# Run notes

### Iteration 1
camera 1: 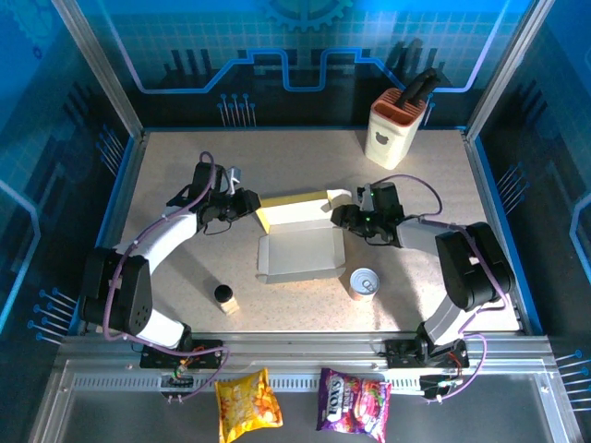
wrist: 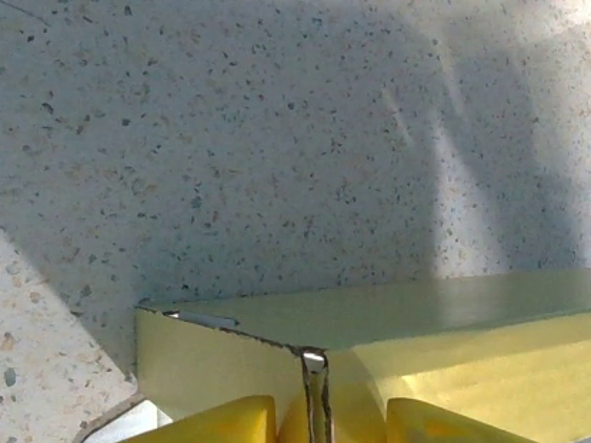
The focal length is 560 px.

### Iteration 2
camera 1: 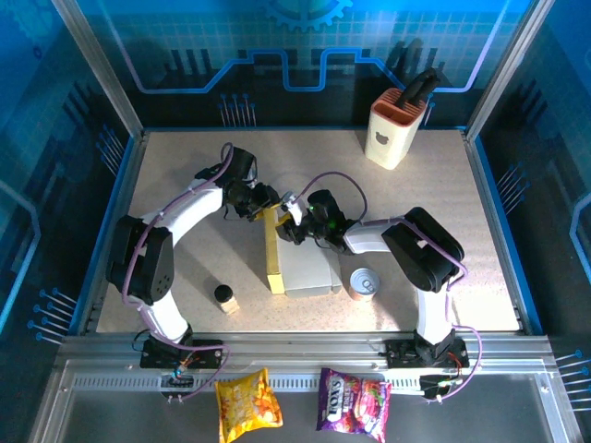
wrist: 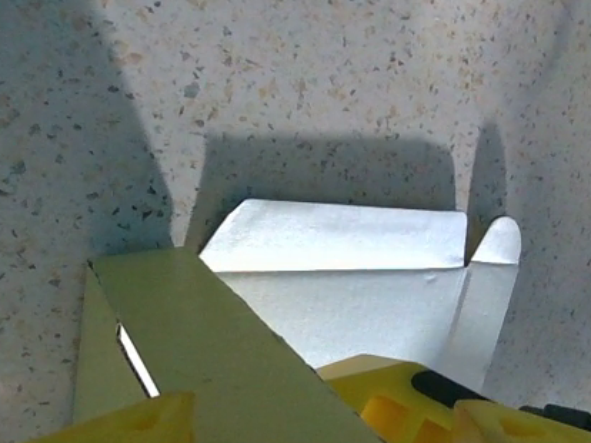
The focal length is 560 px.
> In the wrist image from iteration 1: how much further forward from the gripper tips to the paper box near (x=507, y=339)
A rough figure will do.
Roughly 2 cm ahead of the tips.
